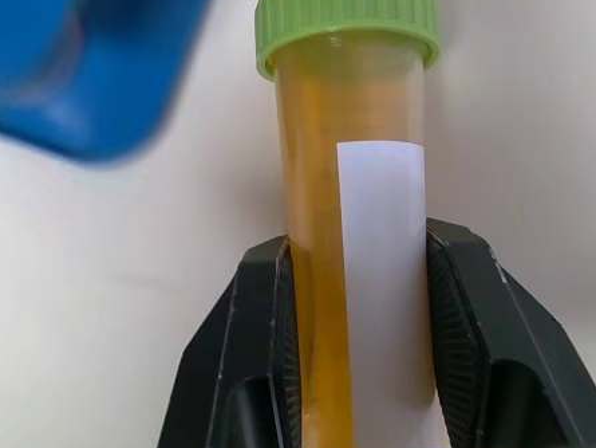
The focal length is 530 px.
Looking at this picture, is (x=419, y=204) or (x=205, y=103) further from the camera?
(x=205, y=103)

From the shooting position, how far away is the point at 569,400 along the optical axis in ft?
0.195

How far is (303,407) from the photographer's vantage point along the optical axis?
0.090 metres

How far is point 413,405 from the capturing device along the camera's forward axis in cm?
8.7

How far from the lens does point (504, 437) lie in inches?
2.63

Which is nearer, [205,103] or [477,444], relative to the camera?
[477,444]

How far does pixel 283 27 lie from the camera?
8.8 cm

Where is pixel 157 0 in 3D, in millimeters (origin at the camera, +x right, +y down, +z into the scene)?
(-30, -48, 114)

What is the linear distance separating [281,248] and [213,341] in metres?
0.024

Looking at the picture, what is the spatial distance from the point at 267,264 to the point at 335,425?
0.097ft

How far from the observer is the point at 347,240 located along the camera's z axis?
8.5 centimetres

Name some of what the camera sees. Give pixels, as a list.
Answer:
- little clear plastic test tube [354, 212]

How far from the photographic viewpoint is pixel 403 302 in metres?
0.086

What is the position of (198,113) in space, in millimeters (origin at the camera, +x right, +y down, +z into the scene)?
(-22, -25, 119)

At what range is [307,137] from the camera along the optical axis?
0.088 metres

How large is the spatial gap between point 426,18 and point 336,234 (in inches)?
1.55

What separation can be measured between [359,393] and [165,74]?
80 millimetres
